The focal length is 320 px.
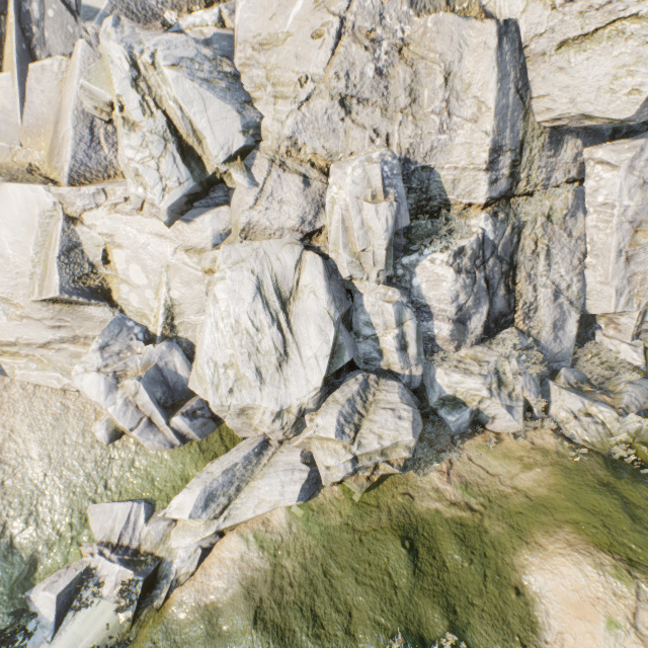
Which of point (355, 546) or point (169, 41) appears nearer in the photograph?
point (355, 546)

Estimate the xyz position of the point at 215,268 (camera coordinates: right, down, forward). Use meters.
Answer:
(-3.89, -1.97, 11.59)

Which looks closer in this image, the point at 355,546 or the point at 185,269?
the point at 355,546

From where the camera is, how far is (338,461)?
939 cm

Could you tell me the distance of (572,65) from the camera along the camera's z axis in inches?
392

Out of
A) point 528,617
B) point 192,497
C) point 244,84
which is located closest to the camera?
point 528,617

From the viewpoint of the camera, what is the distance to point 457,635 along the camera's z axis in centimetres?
800

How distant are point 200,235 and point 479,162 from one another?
9.82m

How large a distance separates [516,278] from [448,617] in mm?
10972

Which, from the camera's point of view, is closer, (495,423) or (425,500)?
(425,500)

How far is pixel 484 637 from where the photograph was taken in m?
7.97

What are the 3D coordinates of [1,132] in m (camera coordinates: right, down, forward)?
(-11.52, -6.86, 11.58)

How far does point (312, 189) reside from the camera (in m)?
11.1

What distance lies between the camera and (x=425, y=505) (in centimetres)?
1010

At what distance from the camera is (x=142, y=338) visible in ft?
38.8

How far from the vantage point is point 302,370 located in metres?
10.5

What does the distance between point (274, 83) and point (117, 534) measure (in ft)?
50.6

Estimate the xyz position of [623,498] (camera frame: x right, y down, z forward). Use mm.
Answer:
(8686, 5071, 9406)

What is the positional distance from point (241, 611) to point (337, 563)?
2774mm

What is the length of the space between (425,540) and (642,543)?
18.2 ft

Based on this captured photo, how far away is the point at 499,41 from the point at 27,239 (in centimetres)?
1701

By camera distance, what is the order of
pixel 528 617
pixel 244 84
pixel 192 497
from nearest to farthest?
1. pixel 528 617
2. pixel 192 497
3. pixel 244 84

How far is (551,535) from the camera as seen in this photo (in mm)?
9109
